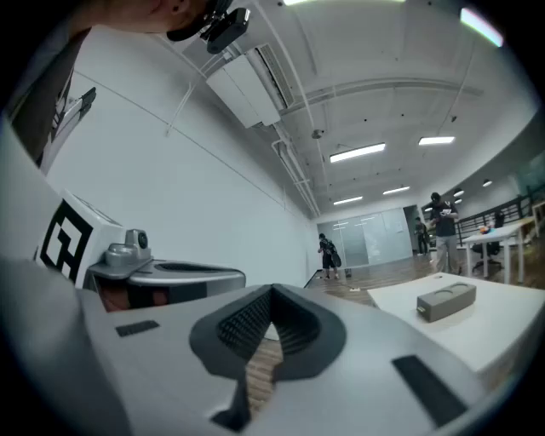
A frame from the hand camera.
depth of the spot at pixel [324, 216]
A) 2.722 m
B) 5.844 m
B)
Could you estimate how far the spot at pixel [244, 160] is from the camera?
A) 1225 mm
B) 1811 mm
B)
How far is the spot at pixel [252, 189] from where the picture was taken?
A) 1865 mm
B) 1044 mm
A)
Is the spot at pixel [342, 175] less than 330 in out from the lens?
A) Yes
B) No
A)
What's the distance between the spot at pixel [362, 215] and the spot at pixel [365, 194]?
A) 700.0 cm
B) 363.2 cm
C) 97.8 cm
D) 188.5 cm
C)
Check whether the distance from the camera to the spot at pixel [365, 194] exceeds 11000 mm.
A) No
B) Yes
A)
